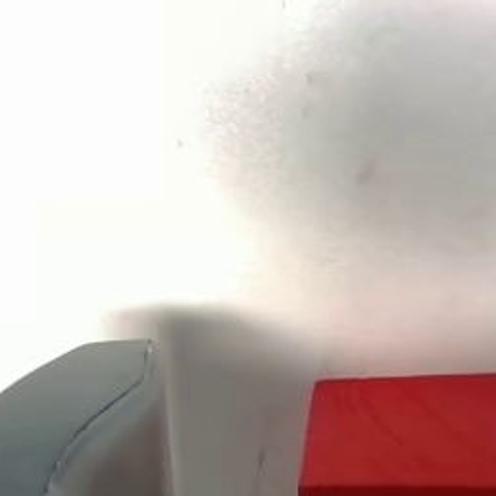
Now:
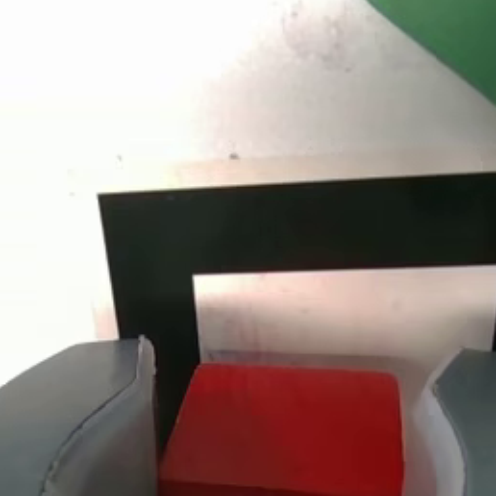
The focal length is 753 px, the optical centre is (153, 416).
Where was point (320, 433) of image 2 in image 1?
moved
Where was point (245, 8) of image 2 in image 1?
out of view
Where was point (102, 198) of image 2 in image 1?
out of view
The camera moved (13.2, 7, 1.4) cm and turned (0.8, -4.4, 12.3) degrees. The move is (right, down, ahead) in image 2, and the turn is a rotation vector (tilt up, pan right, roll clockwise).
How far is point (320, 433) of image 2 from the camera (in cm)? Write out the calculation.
Same point in image 1: it moved, so can't triangulate
Depth by eye: about 13.0 cm
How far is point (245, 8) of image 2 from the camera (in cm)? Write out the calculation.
Same point in image 1: out of view, so can't triangulate
Depth by eye: about 13.0 cm
